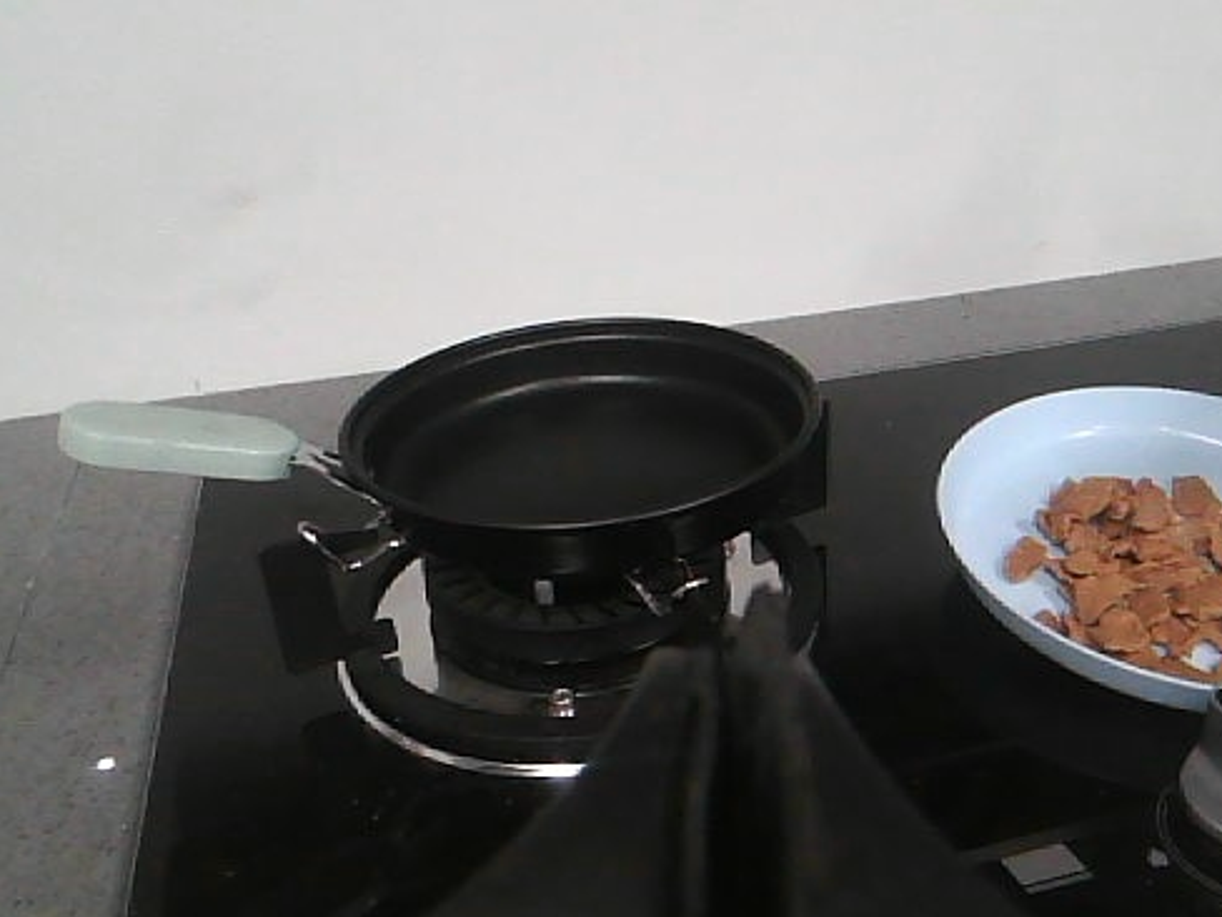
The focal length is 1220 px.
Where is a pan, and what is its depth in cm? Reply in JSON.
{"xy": [574, 447], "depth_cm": 46.8}
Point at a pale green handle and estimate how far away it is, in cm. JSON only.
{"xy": [164, 439], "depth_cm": 36.0}
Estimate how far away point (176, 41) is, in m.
0.581
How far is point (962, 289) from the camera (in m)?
0.764
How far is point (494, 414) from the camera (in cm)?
47.9
